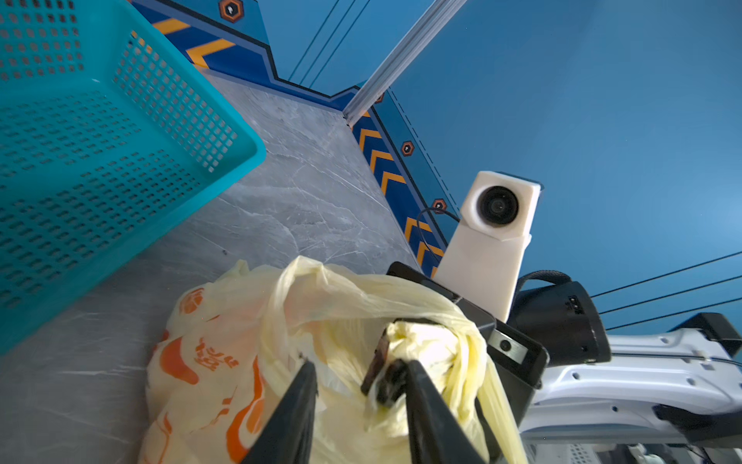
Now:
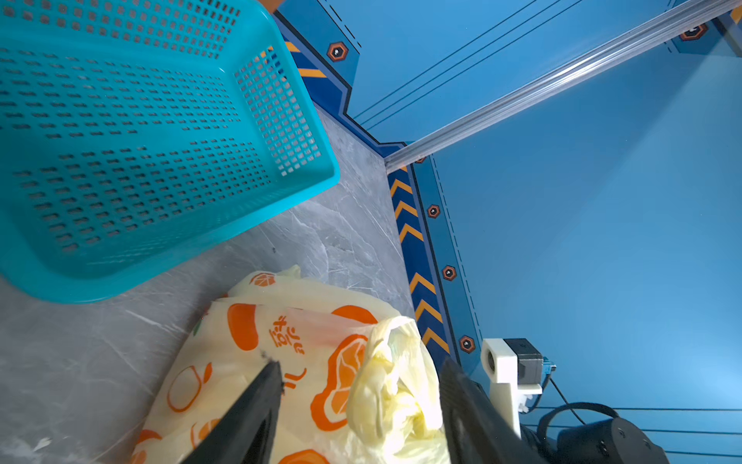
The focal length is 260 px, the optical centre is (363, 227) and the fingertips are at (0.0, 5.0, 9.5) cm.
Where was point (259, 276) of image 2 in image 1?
[188, 295]
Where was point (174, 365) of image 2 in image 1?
[148, 406]
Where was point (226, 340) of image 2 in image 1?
[171, 380]
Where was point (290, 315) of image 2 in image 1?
[208, 333]
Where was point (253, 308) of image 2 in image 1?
[179, 340]
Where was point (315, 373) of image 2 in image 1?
[243, 386]
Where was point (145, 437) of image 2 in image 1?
out of view
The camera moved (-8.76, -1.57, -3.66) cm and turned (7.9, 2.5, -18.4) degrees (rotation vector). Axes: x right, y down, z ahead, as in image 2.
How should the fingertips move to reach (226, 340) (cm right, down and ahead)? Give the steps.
Match in image 1: (171, 380)
Lens distortion: small
Without the rotation = (171, 380) rotated by (-7.9, -2.5, 18.4) degrees = (86, 357)
Parallax in x = 86 - 226 = -140 px
Pixels from centre = 86 - 363 = -277 px
Depth = (focal length * move right - pixels from centre * move ahead) / parallax = (260 * (-8.76) - (-277) * (-3.66)) / (-140) = (-2277.6 - 1013.82) / (-140) = -3291.42 / (-140) = 23.5 cm
Right of the camera ≈ -12.3 cm
Down from the camera ≈ 9.5 cm
From the fingertips = (right, down, depth) - fingertips = (-12.3, 9.5, 23.5) - (0.0, 5.0, 9.5) = (-12.3, 4.5, 14.0) cm
Between the fingers? no
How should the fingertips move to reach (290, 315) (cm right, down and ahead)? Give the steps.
Match in image 1: (208, 333)
Lens distortion: small
Without the rotation = (208, 333) rotated by (-7.9, -2.5, 18.4) degrees = (149, 318)
Parallax in x = 149 - 290 = -141 px
Pixels from centre = 149 - 363 = -214 px
Depth = (focal length * move right - pixels from centre * move ahead) / parallax = (260 * (-8.76) - (-214) * (-3.66)) / (-141) = (-2277.6 - 783.24) / (-141) = -3060.84 / (-141) = 21.7 cm
Right of the camera ≈ -6.0 cm
Down from the camera ≈ 6.9 cm
From the fingertips = (right, down, depth) - fingertips = (-6.0, 6.9, 21.7) - (0.0, 5.0, 9.5) = (-6.0, 1.9, 12.2) cm
Between the fingers? no
